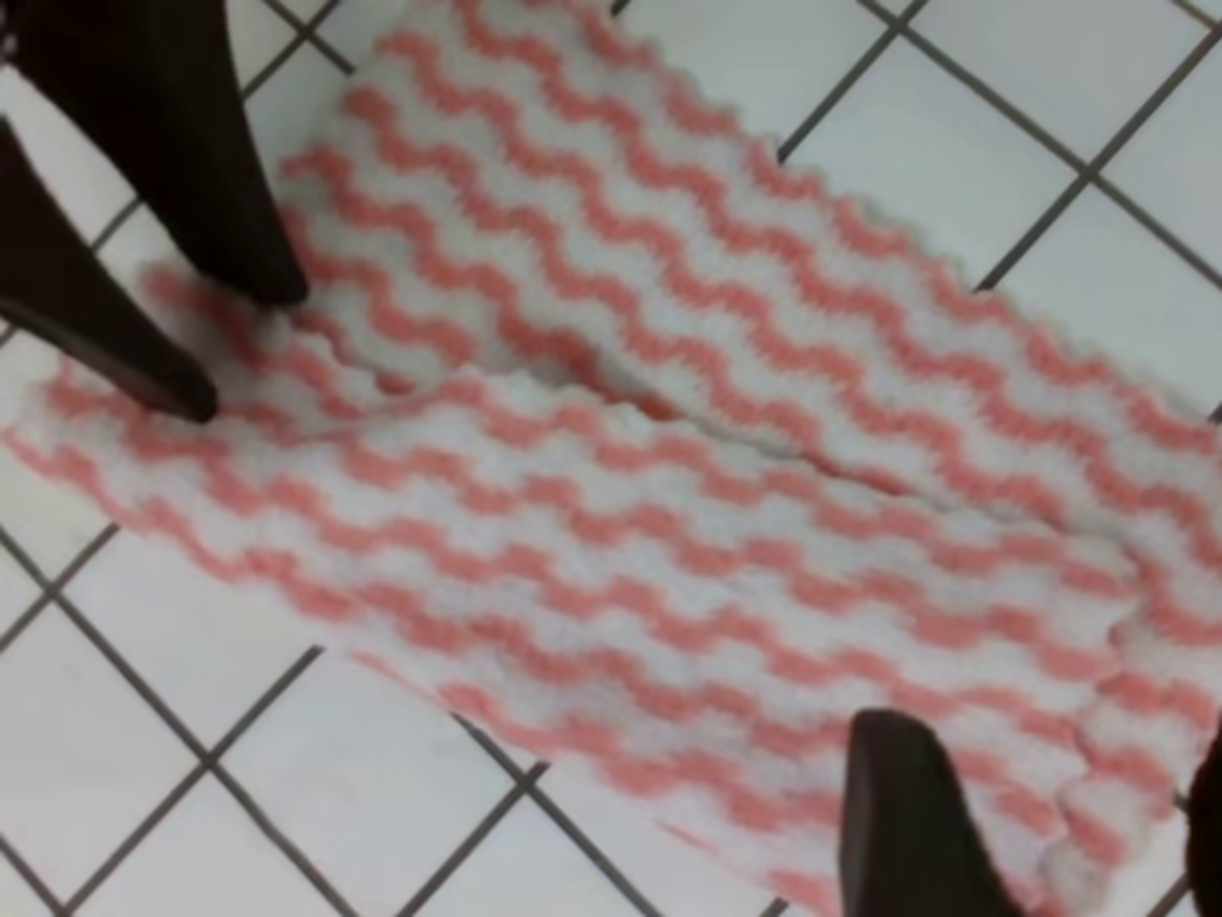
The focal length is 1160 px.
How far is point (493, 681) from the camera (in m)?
0.217
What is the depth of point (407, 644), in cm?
21.9
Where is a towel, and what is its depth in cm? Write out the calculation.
Pixel: (625, 444)
Edges: (508, 739), (823, 188)
Size in pixels = sqrt((823 - 508)^2 + (739 - 188)^2) = 635 px
True size: about 12.1 cm
Depth = focal length * true size / size in pixels = 1160 * 12.1 / 635 = 22.1 cm
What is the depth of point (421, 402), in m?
0.224
